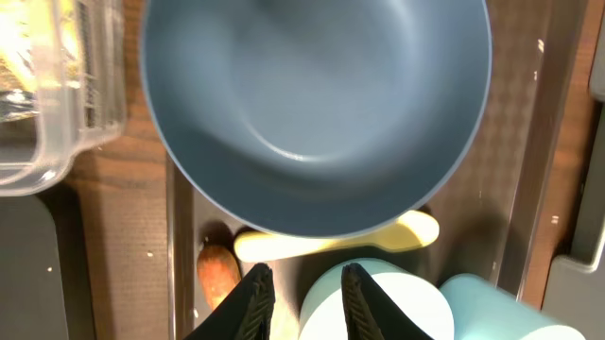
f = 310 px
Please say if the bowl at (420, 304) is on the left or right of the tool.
right
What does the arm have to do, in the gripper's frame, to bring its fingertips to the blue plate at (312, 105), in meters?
right by 0.006 metres, up by 0.017 metres, forward by 0.147 metres
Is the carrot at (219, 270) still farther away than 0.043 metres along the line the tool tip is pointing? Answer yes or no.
yes
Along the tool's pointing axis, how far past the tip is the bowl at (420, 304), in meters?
~0.085 metres
